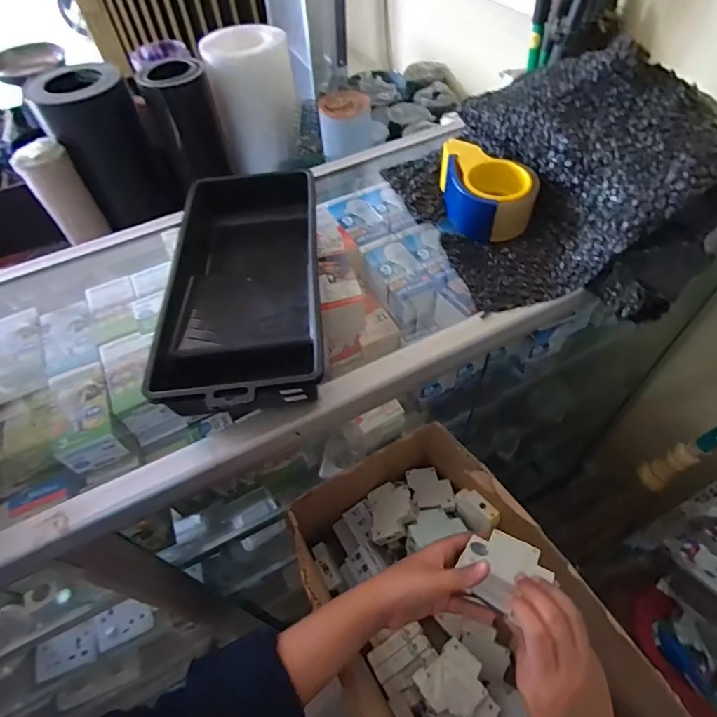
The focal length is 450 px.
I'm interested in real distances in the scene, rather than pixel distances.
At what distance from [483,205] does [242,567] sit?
789 millimetres

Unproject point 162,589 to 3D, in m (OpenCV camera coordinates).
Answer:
(-0.239, 0.282, 0.547)

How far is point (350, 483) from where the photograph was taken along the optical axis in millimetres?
610

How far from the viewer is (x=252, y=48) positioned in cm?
123.7

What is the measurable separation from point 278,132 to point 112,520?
125.2 centimetres

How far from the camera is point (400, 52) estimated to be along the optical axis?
1428 millimetres

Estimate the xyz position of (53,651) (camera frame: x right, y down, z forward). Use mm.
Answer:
(-484, 465, 712)

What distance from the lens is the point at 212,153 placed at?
1.277m

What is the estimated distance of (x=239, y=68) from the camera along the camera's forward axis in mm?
1227

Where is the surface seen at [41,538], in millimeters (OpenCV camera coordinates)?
(-263, 149, 373)

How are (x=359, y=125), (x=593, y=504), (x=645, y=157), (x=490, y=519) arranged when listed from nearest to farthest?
(x=645, y=157) → (x=490, y=519) → (x=359, y=125) → (x=593, y=504)

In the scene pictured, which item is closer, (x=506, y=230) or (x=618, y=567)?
(x=506, y=230)

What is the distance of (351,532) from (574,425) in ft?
2.578

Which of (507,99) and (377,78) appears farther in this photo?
(377,78)

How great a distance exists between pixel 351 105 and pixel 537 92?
1.626 ft

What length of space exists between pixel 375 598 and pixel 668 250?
46.2 cm

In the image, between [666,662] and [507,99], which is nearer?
[507,99]

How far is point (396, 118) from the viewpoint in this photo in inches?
43.83

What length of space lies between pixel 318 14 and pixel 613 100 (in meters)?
1.286

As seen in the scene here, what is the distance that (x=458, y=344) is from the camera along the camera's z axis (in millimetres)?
478

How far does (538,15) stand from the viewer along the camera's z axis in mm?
784

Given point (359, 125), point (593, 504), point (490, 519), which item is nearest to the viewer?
point (490, 519)

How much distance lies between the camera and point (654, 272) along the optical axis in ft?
1.609
